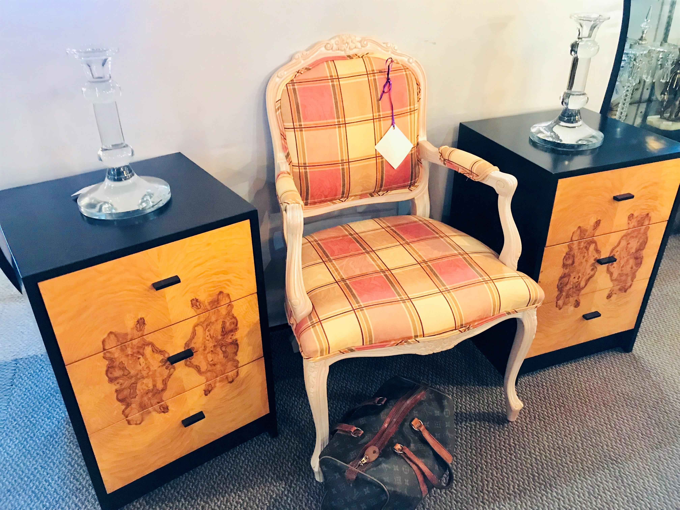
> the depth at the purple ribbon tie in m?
1.55
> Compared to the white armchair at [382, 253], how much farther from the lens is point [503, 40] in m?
0.22
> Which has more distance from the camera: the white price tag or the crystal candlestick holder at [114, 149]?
white price tag
